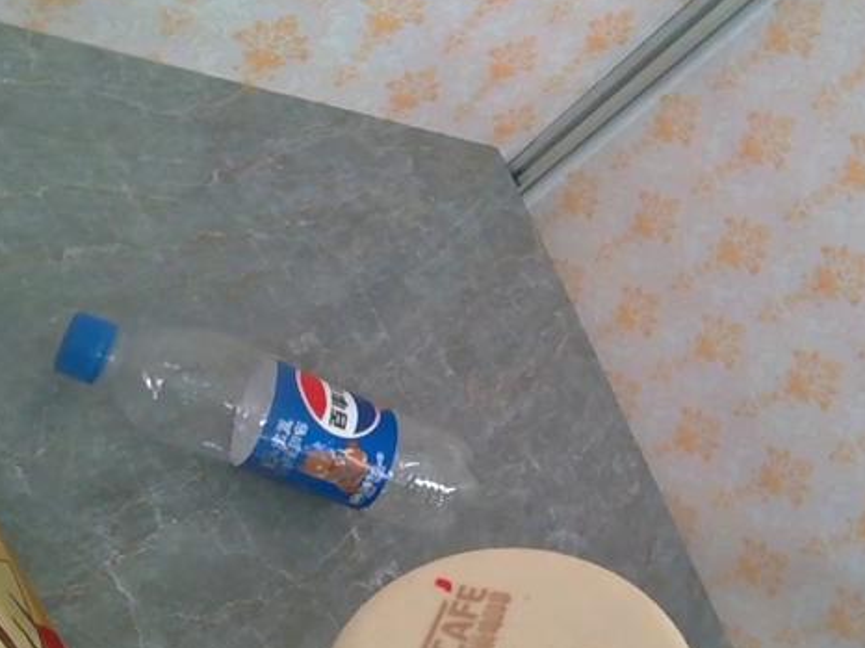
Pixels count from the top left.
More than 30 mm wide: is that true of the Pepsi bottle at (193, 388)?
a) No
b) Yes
b
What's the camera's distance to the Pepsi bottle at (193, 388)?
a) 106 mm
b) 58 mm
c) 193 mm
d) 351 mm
d
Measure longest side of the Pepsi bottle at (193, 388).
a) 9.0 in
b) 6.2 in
a
